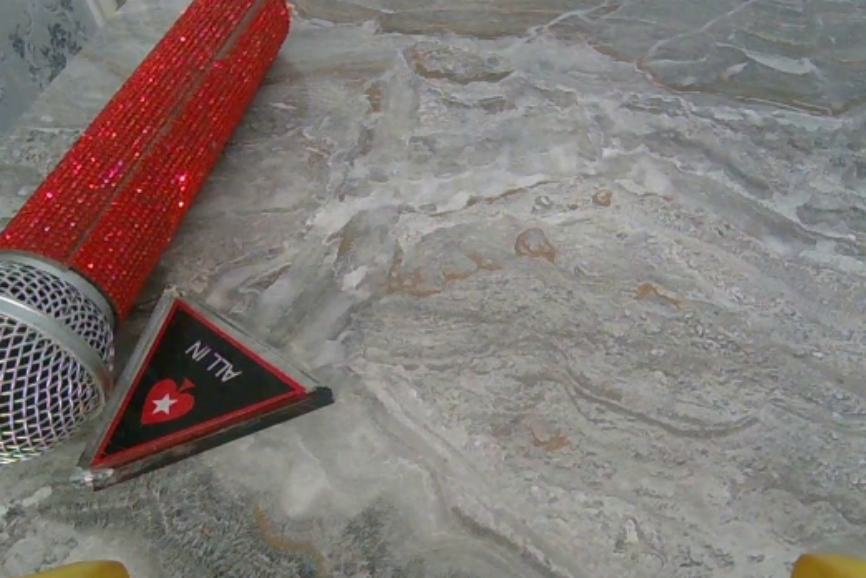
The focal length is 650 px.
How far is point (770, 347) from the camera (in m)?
0.188
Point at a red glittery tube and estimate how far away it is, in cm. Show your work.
Pixel: (108, 210)
Endpoints: (108, 103), (202, 179)
Size in pixels = sqrt((202 - 108)**2 + (179 - 103)**2) = 121 px
Actual size ~ 3.9 cm
Distance from the camera = focal length * actual size / size in pixels = 650 * 3.9 / 121 = 21.0 cm
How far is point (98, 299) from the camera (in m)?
0.178
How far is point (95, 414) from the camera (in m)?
0.177
